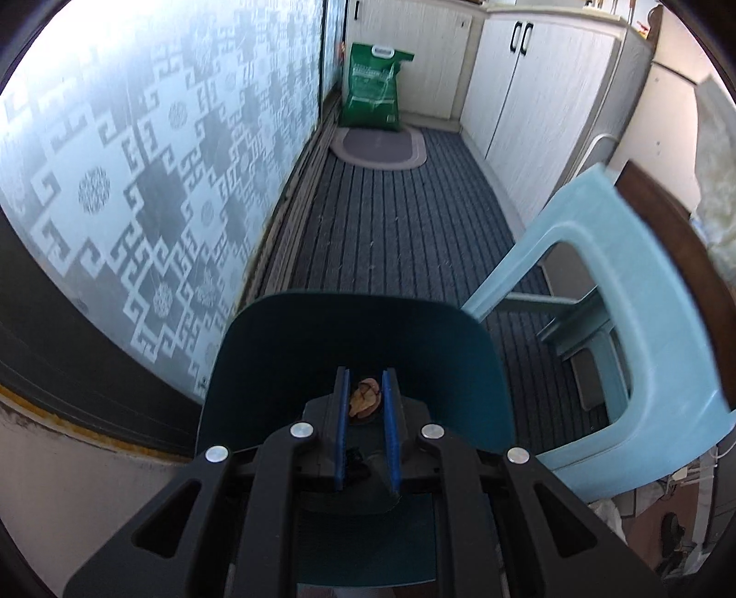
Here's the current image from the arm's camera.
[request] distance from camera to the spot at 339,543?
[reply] 0.302 m
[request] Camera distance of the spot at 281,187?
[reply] 0.528 m
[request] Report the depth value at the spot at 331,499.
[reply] 0.354 m
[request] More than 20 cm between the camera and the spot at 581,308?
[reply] yes
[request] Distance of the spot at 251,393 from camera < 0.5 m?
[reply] yes
